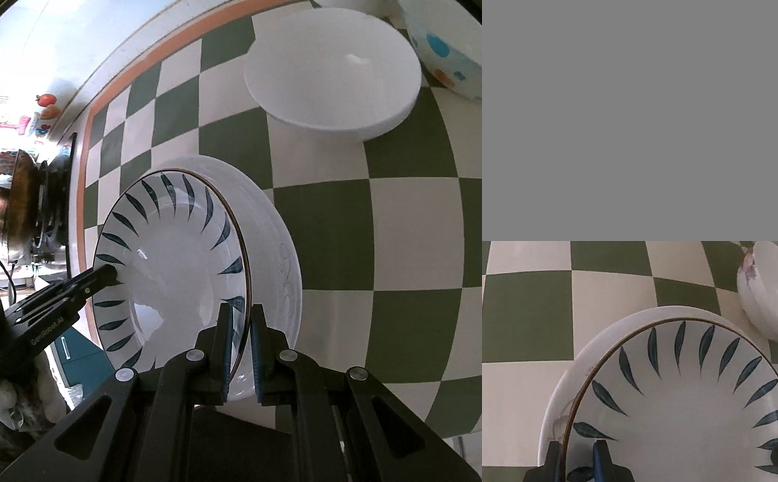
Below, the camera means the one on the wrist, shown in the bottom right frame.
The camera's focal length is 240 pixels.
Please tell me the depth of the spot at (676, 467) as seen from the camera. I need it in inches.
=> 5.9 in or so.
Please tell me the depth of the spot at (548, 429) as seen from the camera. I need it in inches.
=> 5.1 in or so.
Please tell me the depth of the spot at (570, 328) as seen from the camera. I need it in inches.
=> 7.1 in or so.
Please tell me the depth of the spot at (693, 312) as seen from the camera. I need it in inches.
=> 6.5 in or so.
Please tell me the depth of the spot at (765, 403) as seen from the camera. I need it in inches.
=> 6.7 in or so.
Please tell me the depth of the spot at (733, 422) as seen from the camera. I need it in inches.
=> 6.7 in or so.
